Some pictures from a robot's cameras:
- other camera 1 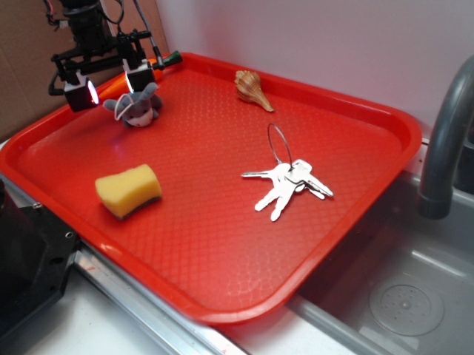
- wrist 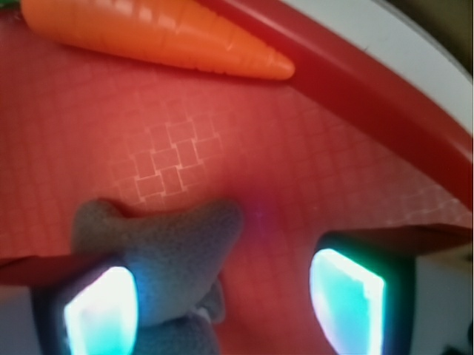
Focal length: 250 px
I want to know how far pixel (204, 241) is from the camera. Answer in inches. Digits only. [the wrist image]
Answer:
2.6
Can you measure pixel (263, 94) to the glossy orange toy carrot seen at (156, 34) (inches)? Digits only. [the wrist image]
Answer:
1.7
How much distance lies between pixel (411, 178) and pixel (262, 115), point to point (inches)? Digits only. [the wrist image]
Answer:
2.6
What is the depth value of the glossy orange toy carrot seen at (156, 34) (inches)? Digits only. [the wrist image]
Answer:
2.9
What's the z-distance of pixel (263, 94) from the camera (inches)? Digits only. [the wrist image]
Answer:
3.6
